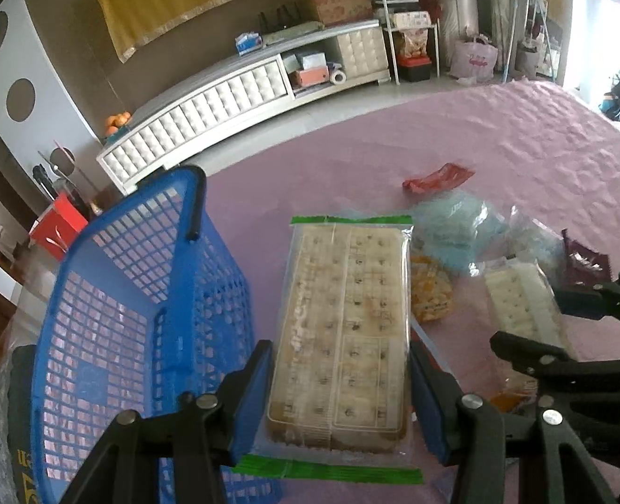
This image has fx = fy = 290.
**Estimate the real-world distance between the spot at column 271, row 378 and the spot at column 236, row 101. I need it in inches.**
59.8 inches

**farther from camera: the spot at column 360, row 487 or the spot at column 389, row 108?**
The spot at column 389, row 108

**Which one is farther, camera-wise: the spot at column 408, row 141 or the spot at column 506, row 427?**
The spot at column 408, row 141

**Tell me the distance from the viewpoint to the spot at column 236, row 101. I need it in inches.**
51.9 inches

